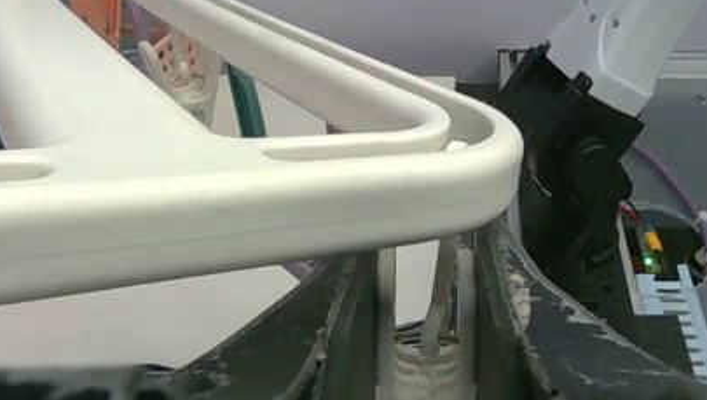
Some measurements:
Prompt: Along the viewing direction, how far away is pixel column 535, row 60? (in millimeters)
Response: 478

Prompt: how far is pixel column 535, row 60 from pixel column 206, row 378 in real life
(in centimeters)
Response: 43.6

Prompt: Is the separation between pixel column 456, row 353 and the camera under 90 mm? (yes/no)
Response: no

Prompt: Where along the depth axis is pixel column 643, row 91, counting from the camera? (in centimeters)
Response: 44.3

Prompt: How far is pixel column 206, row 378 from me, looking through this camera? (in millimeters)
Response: 77

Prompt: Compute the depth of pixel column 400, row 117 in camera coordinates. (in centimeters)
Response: 13.4

